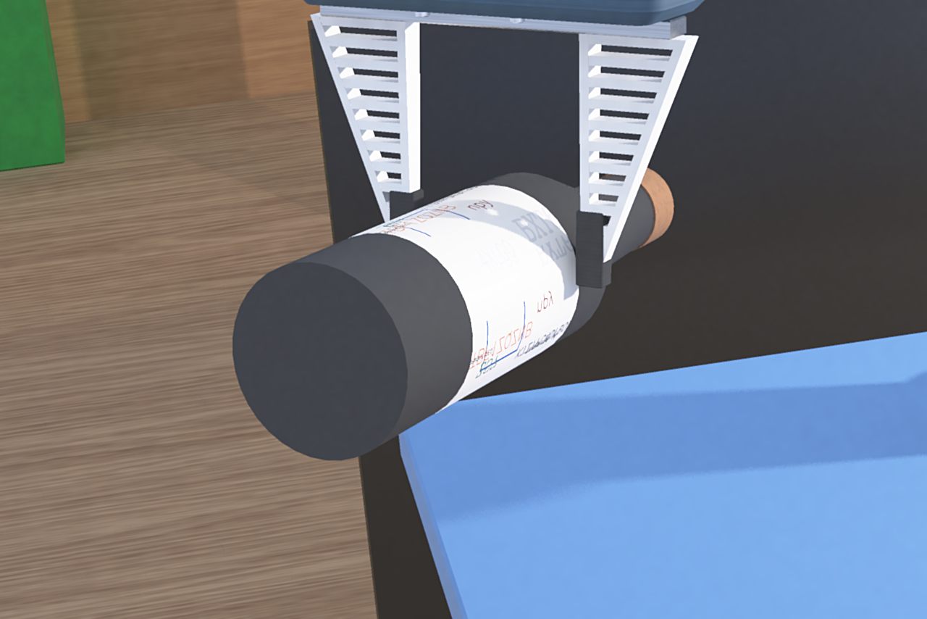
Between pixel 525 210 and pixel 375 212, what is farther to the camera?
pixel 375 212

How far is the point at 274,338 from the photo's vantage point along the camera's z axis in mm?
660

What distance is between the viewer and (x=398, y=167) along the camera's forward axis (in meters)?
0.758

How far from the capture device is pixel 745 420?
1.192 metres

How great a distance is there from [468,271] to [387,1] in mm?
99

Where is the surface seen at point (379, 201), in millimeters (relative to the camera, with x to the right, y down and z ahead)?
(-28, -37, 765)

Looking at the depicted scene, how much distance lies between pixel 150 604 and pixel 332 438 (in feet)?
5.468

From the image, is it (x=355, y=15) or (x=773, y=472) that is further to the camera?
(x=773, y=472)

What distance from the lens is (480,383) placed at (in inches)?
27.59

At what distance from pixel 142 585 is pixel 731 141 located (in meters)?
1.100

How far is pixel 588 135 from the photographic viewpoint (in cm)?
72.0

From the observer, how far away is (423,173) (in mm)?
1395

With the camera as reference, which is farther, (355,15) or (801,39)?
(801,39)

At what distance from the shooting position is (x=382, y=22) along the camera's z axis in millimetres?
746

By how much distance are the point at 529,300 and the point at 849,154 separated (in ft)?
2.526

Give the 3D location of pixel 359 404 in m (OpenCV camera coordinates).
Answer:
(-0.030, 0.027, 0.652)

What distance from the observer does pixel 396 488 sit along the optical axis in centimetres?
147.4
